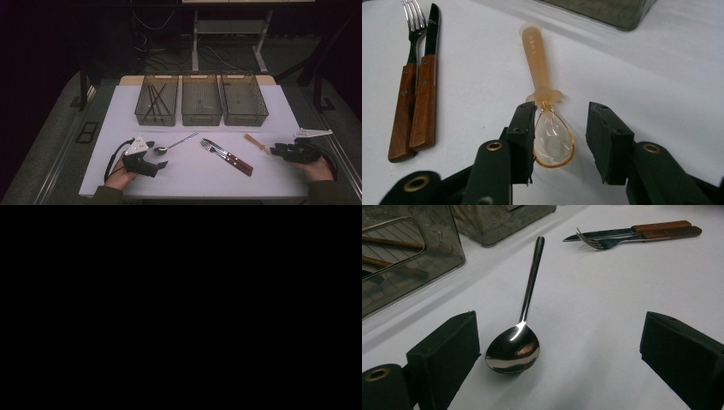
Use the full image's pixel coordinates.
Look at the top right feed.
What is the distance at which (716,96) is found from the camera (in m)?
0.12

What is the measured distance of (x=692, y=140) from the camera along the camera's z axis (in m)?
0.11

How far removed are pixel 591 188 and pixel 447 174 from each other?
9.9 cm

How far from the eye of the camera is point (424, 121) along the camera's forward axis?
0.15 meters

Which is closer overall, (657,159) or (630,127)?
(657,159)

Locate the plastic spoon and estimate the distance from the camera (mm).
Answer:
[545,103], 140 mm

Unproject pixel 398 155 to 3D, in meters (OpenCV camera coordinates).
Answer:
(-0.106, 0.039, 0.136)

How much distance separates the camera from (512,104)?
149 mm

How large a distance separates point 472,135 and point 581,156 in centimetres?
8.3

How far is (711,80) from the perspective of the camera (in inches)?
5.04

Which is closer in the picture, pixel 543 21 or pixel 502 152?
pixel 502 152

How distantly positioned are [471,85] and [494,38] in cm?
5.9

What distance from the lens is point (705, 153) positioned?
0.11 metres

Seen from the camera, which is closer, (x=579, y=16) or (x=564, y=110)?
(x=564, y=110)

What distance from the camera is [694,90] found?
127 mm

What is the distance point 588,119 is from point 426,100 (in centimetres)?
13.7

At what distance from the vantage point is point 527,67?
16.5cm

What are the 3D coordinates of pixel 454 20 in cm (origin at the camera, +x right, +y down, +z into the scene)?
(-10.5, -9.7, 22.0)
